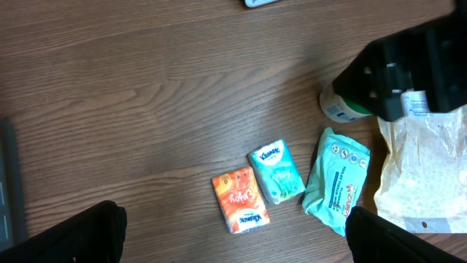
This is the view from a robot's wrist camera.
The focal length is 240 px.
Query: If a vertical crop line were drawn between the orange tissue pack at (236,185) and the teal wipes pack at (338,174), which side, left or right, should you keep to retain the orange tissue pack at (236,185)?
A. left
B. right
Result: A. left
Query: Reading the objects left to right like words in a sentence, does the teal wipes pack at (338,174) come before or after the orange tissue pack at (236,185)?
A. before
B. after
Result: B. after
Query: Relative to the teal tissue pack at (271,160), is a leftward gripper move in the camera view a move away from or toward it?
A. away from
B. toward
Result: A. away from
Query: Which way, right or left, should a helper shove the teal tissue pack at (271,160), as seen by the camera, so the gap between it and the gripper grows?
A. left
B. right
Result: B. right
